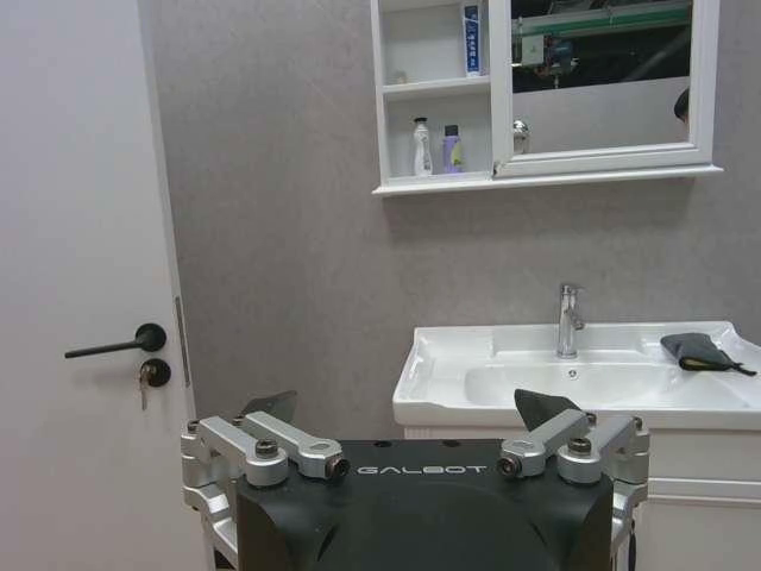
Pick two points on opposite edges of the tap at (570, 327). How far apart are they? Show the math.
Actual span ≈ 18.9 cm
Endpoints: (569, 358), (573, 285)
Span in pixels = sqrt((573 - 569)^2 + (358 - 285)^2) = 73 px
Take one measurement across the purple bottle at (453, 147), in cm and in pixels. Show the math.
Actual span ≈ 11.6 cm
Endpoints: (453, 125), (453, 173)
Span in pixels = 173 - 125 = 48 px
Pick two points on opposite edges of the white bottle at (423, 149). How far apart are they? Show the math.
Actual span ≈ 14.5 cm
Endpoints: (423, 118), (423, 176)
Span in pixels = 176 - 118 = 58 px
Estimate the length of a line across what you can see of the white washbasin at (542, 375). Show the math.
Actual span ≈ 73.2 cm
Endpoints: (401, 375), (746, 375)
Span in pixels = 746 - 401 = 345 px
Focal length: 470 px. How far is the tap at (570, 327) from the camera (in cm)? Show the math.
Distance from the camera = focal length * actual span / span in pixels = 470 * 18.9 / 73 = 121.7 cm
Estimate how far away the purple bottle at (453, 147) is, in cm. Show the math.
Distance from the camera = focal length * actual span / span in pixels = 470 * 11.6 / 48 = 113.6 cm
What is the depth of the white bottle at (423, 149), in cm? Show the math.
Distance from the camera = focal length * actual span / span in pixels = 470 * 14.5 / 58 = 117.5 cm
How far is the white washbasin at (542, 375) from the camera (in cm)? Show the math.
Distance from the camera = focal length * actual span / span in pixels = 470 * 73.2 / 345 = 99.7 cm
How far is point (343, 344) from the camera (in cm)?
134.9
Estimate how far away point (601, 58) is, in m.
1.038
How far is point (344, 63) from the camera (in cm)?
121.3
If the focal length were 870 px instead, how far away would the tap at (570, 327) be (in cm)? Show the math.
Distance from the camera = focal length * actual span / span in pixels = 870 * 18.9 / 73 = 225.2 cm
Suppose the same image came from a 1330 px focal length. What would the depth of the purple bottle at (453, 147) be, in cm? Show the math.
Distance from the camera = focal length * actual span / span in pixels = 1330 * 11.6 / 48 = 321.4 cm
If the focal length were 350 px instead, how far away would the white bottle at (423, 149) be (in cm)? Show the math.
Distance from the camera = focal length * actual span / span in pixels = 350 * 14.5 / 58 = 87.5 cm
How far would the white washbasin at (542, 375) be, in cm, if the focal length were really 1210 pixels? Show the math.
Distance from the camera = focal length * actual span / span in pixels = 1210 * 73.2 / 345 = 256.7 cm
